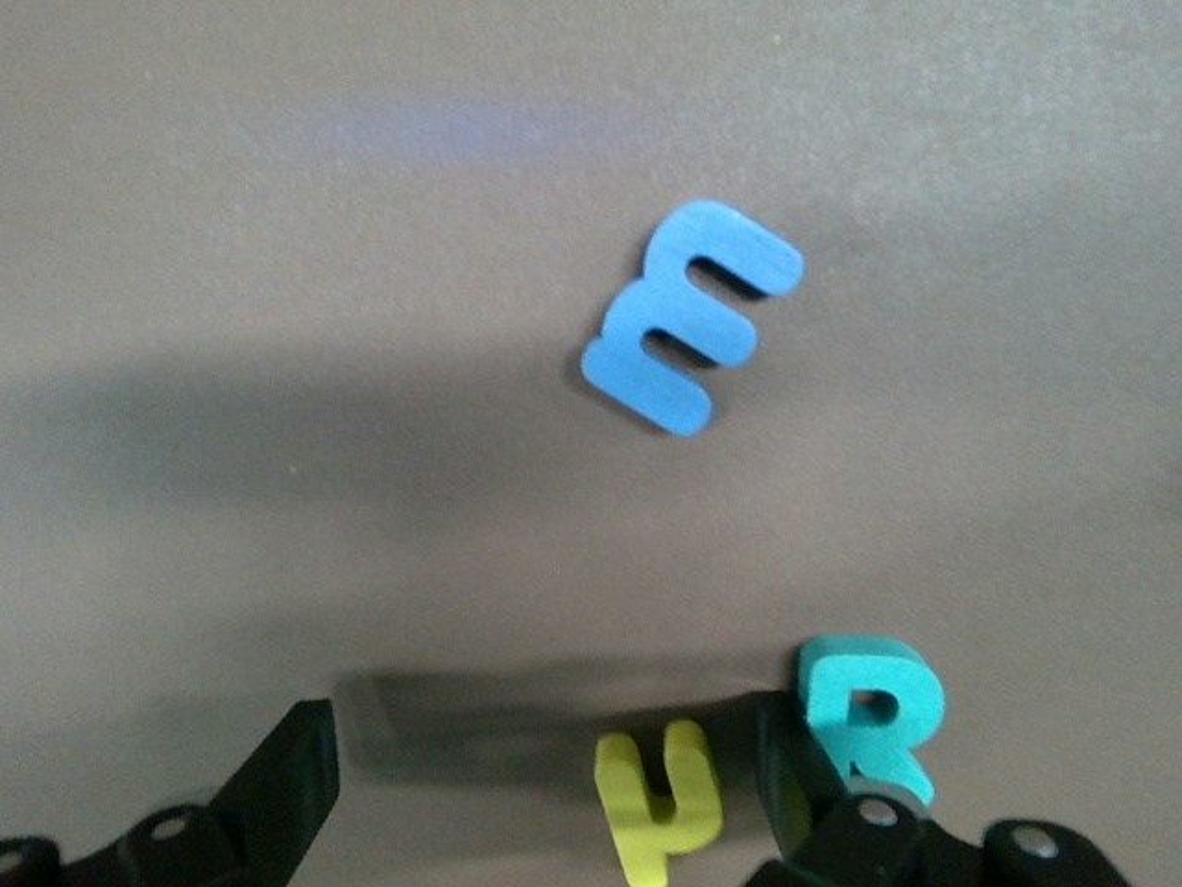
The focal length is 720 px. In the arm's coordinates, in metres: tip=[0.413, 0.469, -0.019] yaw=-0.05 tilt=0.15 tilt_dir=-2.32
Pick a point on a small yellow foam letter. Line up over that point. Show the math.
Small yellow foam letter: at (654, 826)
Where the gripper would land: (547, 706)
Error right in the image ≈ 0.025 m
Error up in the image ≈ -0.012 m
Image right, in the arm's axes = (cos(yaw), sin(yaw)) = (cos(-0.05), sin(-0.05)) = (0.999, -0.050)
Image up, in the arm's axes = (-sin(yaw), cos(yaw)) = (0.050, 0.999)
Move = error right · image right + error up · image up = 0.025 · (0.999, -0.050) + (-0.012) · (0.050, 0.999) = (0.024, -0.013) m
New position = tip + move = (0.413, 0.469) + (0.024, -0.013) = (0.437, 0.456) m
Distance to move = √(0.024² + (-0.013)²) = 0.027 m
Already lined up (within 0.02 m)? 0.027 ≥ 0.02, so no
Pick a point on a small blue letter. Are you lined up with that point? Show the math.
Small blue letter: at (704, 230)
Where the gripper would land: (547, 706)
Error right in the image ≈ 0.032 m
Error up in the image ≈ 0.103 m
Image right, in the arm's axes = (cos(yaw), sin(yaw)) = (cos(-0.05), sin(-0.05)) = (0.999, -0.050)
Image up, in the arm's axes = (-sin(yaw), cos(yaw)) = (0.050, 0.999)
Move = error right · image right + error up · image up = 0.032 · (0.999, -0.050) + 0.103 · (0.050, 0.999) = (0.037, 0.101) m
New position = tip + move = (0.413, 0.469) + (0.037, 0.101) = (0.450, 0.570) m
Distance to move = √(0.037² + 0.101²) = 0.108 m
Lined up (within 0.02 m)? 0.108 ≥ 0.02, so no
